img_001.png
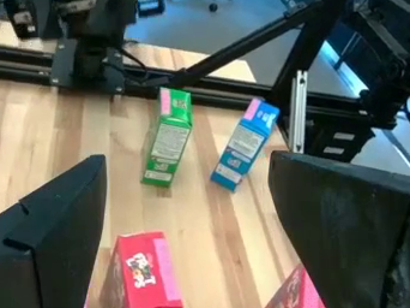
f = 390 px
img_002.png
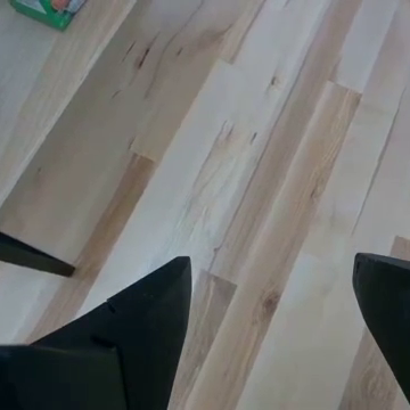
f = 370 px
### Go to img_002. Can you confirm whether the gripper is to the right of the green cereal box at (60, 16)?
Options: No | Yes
Yes

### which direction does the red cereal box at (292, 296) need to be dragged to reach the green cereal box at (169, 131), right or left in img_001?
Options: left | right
left

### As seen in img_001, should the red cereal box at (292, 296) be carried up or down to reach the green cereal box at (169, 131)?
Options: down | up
up

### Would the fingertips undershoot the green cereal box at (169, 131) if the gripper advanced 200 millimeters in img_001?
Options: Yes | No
Yes

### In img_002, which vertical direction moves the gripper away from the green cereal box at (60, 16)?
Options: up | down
down

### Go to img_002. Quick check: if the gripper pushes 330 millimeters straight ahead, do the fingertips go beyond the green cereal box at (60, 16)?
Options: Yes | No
Yes

